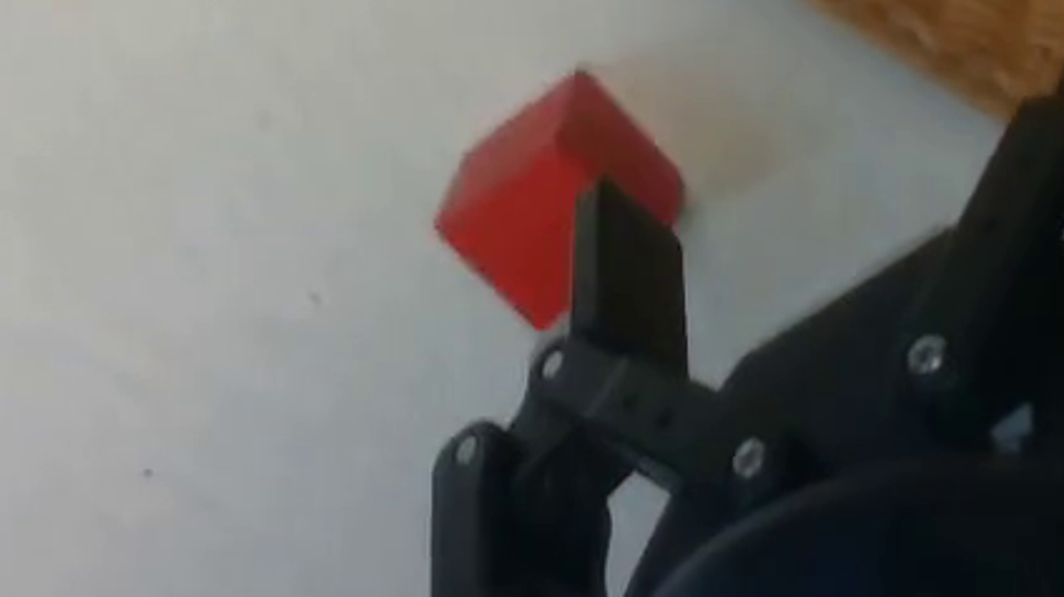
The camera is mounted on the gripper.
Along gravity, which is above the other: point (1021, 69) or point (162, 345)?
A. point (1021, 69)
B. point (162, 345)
A
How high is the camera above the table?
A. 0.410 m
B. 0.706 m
A
